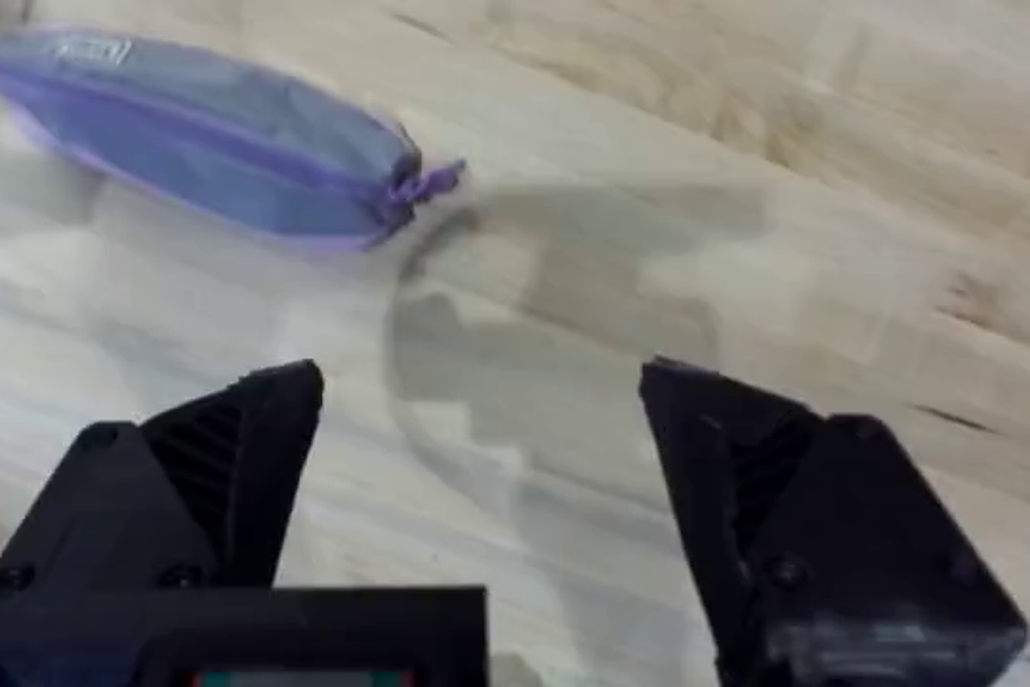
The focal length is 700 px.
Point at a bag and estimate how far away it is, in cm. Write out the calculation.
Pixel: (193, 124)
Edges: (178, 199), (230, 58)
Size in the image = √((230 - 178)² + (199 - 58)²) = 150 px
True size ≈ 7.6 cm
Distance = focal length × true size / size in the image = 700 × 7.6 / 150 = 35.5 cm
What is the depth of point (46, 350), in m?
0.43
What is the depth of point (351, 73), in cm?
40.4
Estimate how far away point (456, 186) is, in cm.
41.3
